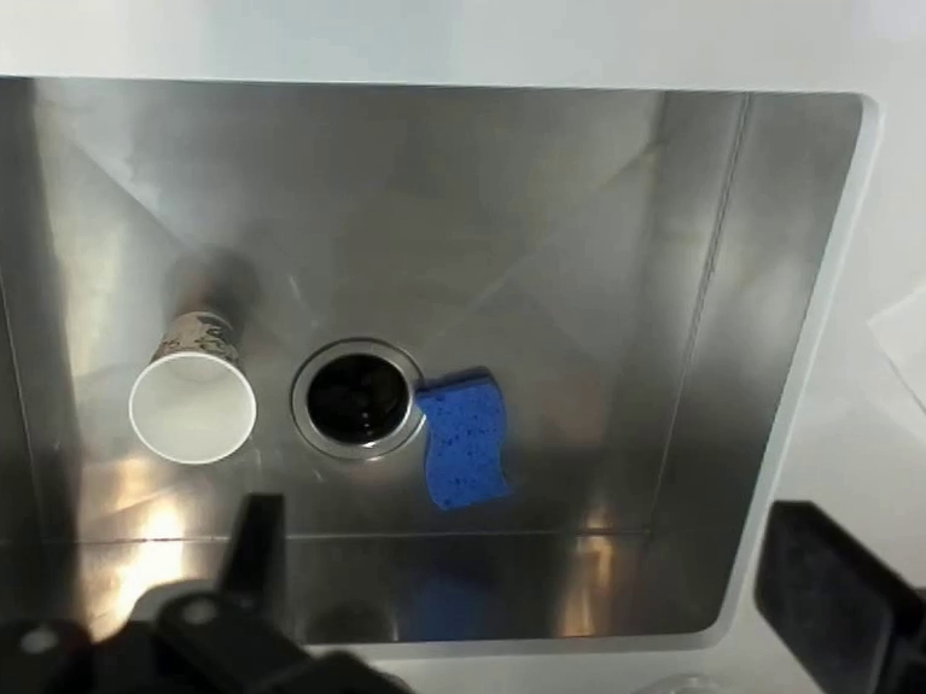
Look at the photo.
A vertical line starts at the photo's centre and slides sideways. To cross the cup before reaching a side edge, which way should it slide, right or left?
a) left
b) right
a)
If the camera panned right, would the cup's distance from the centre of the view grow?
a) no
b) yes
b)
